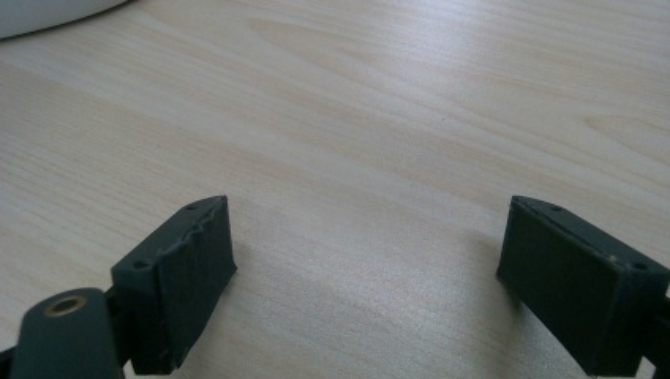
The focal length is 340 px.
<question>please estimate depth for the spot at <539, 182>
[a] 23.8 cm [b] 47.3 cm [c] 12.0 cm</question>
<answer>c</answer>
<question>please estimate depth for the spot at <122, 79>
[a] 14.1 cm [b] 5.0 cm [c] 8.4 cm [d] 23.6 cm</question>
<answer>a</answer>
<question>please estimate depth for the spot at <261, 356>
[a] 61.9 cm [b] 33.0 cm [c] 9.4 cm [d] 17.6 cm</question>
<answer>c</answer>
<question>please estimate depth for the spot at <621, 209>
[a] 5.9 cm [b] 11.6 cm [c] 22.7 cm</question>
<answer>b</answer>
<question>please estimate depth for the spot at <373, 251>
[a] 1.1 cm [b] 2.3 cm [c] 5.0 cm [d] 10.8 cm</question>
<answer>d</answer>
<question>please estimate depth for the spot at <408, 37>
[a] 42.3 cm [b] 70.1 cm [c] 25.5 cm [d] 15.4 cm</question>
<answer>d</answer>
